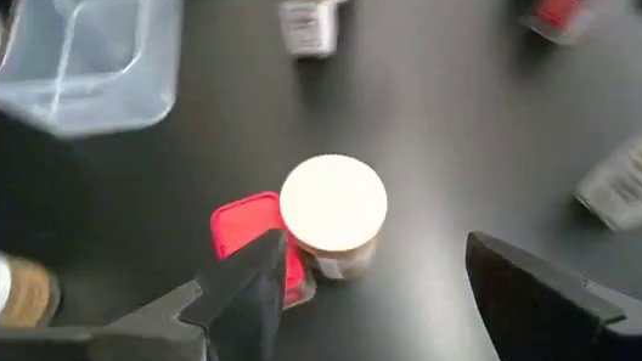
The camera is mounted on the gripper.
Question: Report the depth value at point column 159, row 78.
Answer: 14.4 inches

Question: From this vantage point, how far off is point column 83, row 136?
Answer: 15.7 inches

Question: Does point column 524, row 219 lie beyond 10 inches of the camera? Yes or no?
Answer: yes

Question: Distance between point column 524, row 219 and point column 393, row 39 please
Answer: 8.9 inches

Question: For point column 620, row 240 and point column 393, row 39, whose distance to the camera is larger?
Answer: point column 393, row 39

